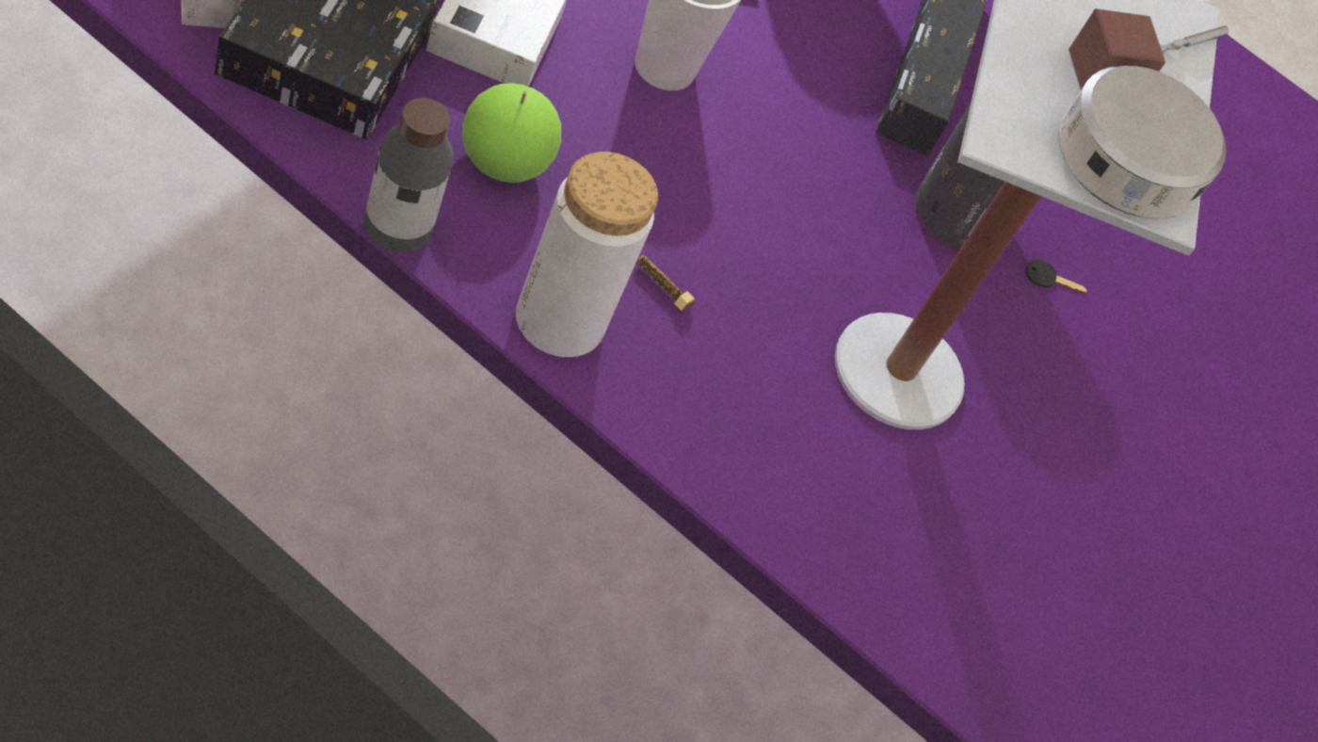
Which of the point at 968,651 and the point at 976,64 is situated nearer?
the point at 968,651

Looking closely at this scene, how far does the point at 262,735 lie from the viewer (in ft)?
3.25

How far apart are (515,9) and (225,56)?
214 mm

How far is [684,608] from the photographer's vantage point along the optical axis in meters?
1.96

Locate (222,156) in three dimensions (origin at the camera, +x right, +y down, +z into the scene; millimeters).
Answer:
(-504, -247, 2127)

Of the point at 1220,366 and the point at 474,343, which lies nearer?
the point at 474,343

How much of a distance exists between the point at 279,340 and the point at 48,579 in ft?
3.17

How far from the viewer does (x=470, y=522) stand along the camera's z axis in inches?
76.70

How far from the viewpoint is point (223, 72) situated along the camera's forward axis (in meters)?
1.26

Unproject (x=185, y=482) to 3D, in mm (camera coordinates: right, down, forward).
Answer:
(-230, 54, 896)

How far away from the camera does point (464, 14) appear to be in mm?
1321

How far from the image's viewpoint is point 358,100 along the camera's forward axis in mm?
1245

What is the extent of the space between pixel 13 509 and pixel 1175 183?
2.154 feet

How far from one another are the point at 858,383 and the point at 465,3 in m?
0.39

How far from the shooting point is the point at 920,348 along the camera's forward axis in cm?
124.5

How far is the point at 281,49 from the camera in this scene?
1.25 metres

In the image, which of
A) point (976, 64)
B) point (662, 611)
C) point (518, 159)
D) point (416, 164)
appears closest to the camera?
point (416, 164)
